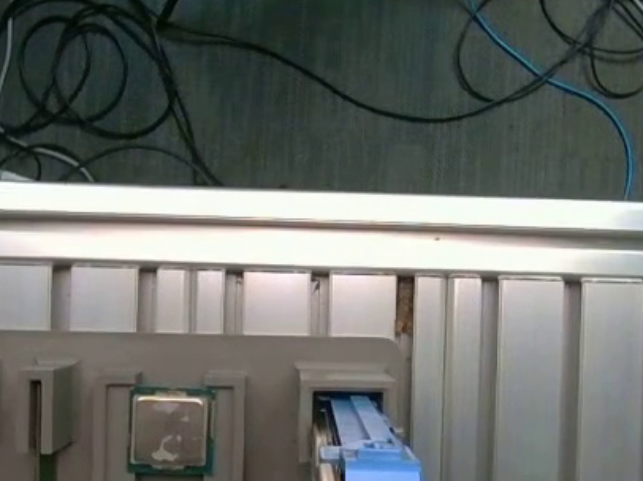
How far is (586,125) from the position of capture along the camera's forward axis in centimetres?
116.4

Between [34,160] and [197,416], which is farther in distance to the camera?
[34,160]

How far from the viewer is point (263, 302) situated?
287 mm

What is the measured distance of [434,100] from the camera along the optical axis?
115.6cm

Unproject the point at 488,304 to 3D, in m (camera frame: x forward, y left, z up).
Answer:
(0.294, -0.079, -0.031)

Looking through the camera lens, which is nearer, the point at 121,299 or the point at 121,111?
the point at 121,299

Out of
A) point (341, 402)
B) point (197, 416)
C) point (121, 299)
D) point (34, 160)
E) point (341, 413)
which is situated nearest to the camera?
point (341, 413)

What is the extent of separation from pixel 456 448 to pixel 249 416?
9.7 cm

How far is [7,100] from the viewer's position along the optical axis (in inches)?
44.76

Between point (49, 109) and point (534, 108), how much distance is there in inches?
34.26

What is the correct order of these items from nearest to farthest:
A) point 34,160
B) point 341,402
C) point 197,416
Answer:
1. point 341,402
2. point 197,416
3. point 34,160

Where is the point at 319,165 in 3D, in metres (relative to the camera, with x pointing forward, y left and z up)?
(1.135, 0.004, 0.131)

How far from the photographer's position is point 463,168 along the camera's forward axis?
3.763ft

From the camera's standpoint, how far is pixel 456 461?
28.3cm

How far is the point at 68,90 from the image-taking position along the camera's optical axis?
1.139 metres

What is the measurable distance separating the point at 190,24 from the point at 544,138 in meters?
0.667

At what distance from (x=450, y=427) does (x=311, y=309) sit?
0.280ft

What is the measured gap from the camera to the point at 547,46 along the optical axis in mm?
1173

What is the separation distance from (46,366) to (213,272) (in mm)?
81

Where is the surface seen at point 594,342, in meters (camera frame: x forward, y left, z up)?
(0.291, -0.129, -0.048)

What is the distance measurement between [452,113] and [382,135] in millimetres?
133

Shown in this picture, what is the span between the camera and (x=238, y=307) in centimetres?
28.9

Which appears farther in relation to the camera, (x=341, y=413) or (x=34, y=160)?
(x=34, y=160)
